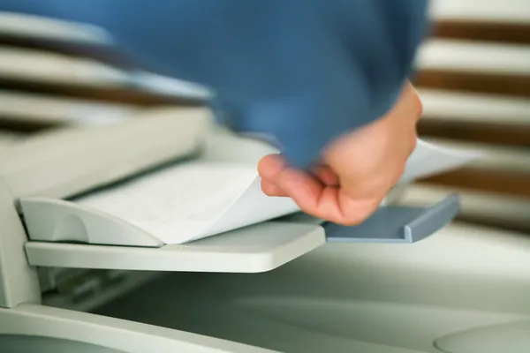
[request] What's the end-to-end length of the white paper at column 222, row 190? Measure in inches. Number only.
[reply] 10.6
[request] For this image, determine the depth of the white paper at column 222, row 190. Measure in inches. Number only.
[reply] 28.3
